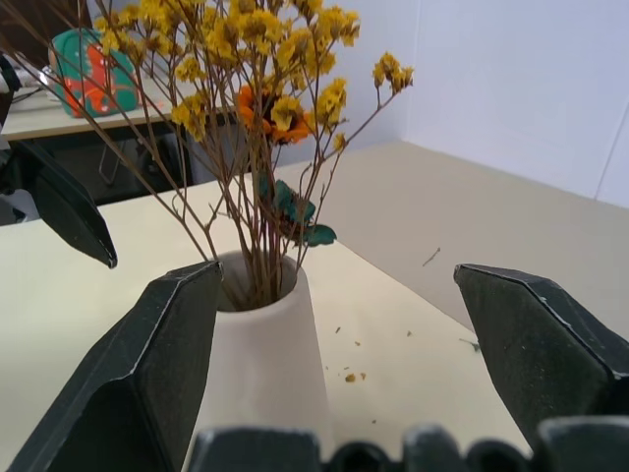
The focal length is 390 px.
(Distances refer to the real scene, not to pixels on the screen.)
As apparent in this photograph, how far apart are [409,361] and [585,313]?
0.898 ft

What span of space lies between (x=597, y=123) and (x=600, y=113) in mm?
13

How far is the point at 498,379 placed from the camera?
8.5 centimetres

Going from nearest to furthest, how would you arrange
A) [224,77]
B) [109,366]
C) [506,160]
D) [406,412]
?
[109,366] → [224,77] → [406,412] → [506,160]

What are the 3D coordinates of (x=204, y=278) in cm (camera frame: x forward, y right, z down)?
(9.1, -2.4, 1.0)

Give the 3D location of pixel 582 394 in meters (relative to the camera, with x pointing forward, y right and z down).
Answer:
(0.062, 0.044, 0.026)

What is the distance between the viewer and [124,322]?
67mm

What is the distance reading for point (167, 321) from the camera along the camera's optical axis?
0.07 meters

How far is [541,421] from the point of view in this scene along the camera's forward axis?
0.07m

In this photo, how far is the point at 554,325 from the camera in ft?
0.22

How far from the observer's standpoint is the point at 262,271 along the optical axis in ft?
0.66

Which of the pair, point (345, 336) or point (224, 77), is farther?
point (345, 336)

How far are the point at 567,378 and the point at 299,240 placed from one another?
143 mm

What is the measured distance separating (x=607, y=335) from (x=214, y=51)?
0.504 feet

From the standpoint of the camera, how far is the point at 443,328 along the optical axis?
14.09 inches

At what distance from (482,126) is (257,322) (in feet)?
2.20

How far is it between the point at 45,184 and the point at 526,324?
221 millimetres

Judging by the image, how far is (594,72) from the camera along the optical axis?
21.08 inches

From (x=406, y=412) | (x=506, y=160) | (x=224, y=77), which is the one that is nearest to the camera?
(x=224, y=77)

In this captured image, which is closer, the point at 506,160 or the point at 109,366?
the point at 109,366

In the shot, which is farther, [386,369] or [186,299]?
[386,369]

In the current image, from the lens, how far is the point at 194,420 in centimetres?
7.7

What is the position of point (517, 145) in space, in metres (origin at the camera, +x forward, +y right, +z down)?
(0.655, 0.354, -0.154)
